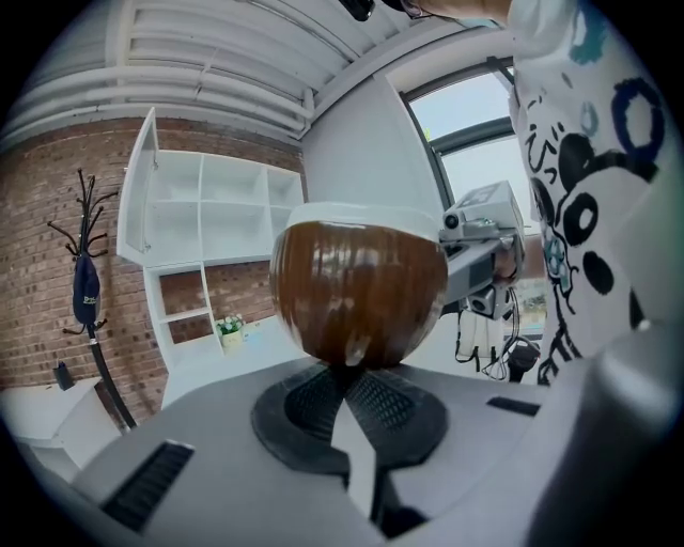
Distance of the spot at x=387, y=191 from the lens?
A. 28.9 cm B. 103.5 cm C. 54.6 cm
B
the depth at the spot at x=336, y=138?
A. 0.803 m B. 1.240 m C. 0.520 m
B
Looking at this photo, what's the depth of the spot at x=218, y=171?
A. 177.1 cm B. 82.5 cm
B
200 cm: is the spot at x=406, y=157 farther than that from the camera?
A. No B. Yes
A
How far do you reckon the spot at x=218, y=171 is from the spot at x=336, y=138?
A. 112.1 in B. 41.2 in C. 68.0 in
B
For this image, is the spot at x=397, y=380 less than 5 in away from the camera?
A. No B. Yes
B
